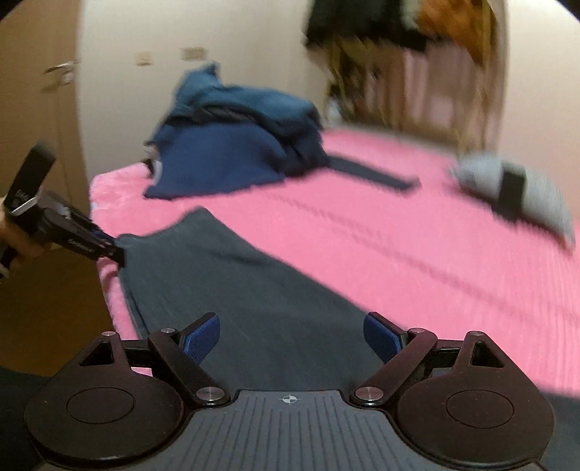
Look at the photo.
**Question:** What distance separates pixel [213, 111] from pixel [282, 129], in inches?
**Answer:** About 7.0 in.

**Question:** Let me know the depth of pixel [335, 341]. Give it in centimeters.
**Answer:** Close to 23.0 cm.

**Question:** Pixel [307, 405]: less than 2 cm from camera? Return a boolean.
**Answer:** False

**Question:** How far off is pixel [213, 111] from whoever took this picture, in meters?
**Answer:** Estimated at 0.585 m.

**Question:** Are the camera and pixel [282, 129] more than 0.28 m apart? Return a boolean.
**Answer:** True

